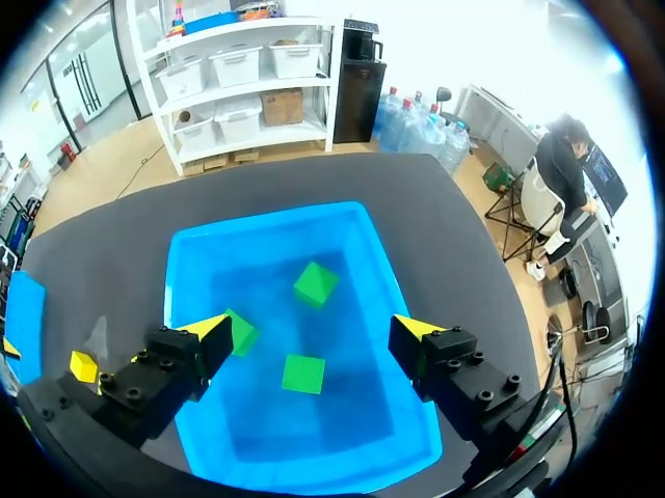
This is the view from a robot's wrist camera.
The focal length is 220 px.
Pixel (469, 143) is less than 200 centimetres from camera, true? yep
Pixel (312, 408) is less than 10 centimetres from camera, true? nope
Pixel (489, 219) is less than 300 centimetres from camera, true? yep
